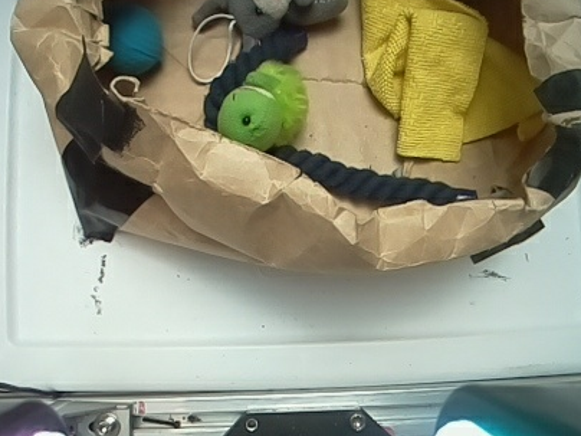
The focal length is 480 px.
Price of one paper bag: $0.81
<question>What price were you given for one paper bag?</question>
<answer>$0.81</answer>
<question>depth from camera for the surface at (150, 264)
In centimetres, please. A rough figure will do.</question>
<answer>28</answer>
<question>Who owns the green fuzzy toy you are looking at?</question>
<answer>I can't tell from the photo who owns the green toy.</answer>
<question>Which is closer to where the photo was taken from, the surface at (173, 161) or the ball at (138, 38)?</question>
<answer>surface at (173, 161)</answer>
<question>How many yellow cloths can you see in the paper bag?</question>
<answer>There is one yellow cloth in the bag.</answer>
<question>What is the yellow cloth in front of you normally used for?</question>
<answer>Wiping and cleaning surfaces</answer>
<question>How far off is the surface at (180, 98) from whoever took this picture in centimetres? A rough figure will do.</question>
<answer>30</answer>
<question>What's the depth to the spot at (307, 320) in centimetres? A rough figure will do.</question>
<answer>28</answer>
